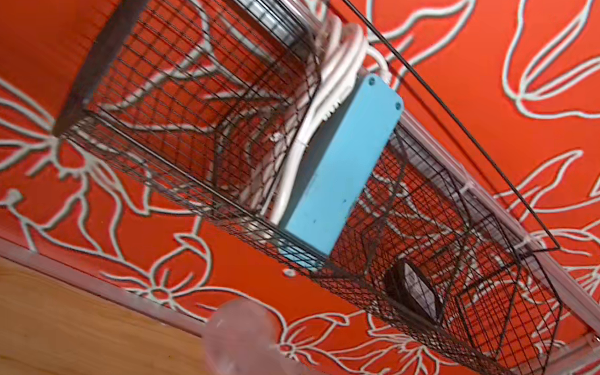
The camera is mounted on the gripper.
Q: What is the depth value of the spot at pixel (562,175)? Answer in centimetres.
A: Approximately 55.4 centimetres.
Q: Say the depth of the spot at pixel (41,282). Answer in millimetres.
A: Approximately 509 millimetres.
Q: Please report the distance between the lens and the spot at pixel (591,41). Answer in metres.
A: Approximately 0.432 metres.
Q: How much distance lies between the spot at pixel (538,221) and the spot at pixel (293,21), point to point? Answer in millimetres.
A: Approximately 437 millimetres.
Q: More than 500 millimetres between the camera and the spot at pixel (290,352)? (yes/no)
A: Yes.
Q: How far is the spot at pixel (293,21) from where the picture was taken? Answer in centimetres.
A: Approximately 36.0 centimetres.
